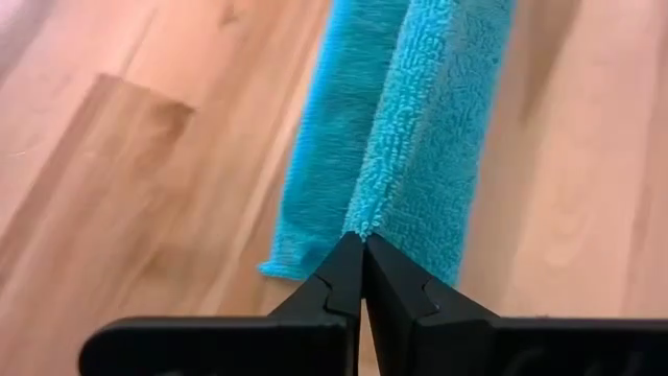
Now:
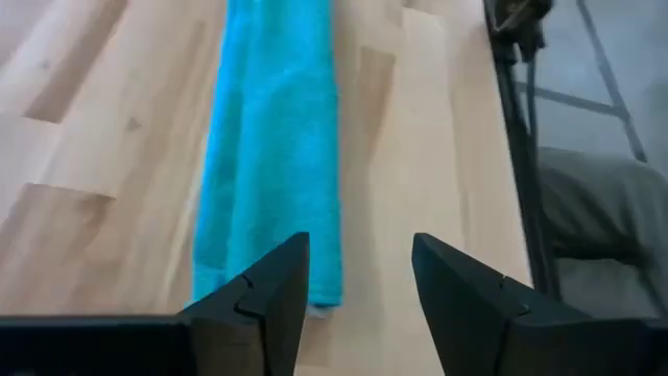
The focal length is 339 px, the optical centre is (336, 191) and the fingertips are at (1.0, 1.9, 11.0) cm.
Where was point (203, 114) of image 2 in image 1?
[315, 18]
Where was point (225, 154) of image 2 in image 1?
[340, 80]
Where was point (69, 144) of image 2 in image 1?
[151, 31]
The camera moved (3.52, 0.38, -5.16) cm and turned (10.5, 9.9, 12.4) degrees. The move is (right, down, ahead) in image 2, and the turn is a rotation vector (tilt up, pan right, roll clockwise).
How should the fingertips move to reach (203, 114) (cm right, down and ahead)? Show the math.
Match in image 1: (315, 18)
Lens distortion: small
Without the rotation = (315, 18) rotated by (-10.5, -9.9, -12.4) degrees = (230, 100)
Shift in x = 230 - 203 = 27 px
Pixels from centre = 230 - 336 = -106 px
Depth = (focal length × move right - pixels from centre × move ahead) / shift = (339 × 3.52 - (-106) × (-5.16)) / 27 = (1193.28 - 546.96) / 27 = 646.32 / 27 = 23.9 cm
Right of the camera = (x - centre x) × depth / focal length = (203 - 336) × 23.9 / 339 = -9.4 cm
Down from the camera = (y - centre y) × depth / focal length = (114 - 191) × 23.9 / 339 = -5.4 cm
From the fingertips = (right, down, depth) - fingertips = (-9.4, -5.4, 23.9) - (1.0, 1.9, 11.0) = (-10.4, -7.3, 12.9) cm
Between the fingers? no
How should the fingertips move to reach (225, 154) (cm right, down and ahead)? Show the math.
Match in image 1: (340, 80)
Lens distortion: small
Without the rotation = (340, 80) rotated by (-10.5, -9.9, -12.4) degrees = (265, 152)
Shift in x = 265 - 225 = 40 px
Pixels from centre = 265 - 336 = -71 px
Depth = (focal length × move right - pixels from centre × move ahead) / shift = (339 × 3.52 - (-71) × (-5.16)) / 40 = (1193.28 - 366.36) / 40 = 826.92 / 40 = 20.7 cm
Right of the camera = (x - centre x) × depth / focal length = (225 - 336) × 20.7 / 339 = -6.8 cm
Down from the camera = (y - centre y) × depth / focal length = (154 - 191) × 20.7 / 339 = -2.3 cm
From the fingertips = (right, down, depth) - fingertips = (-6.8, -2.3, 20.7) - (1.0, 1.9, 11.0) = (-7.8, -4.2, 9.7) cm
Between the fingers? no
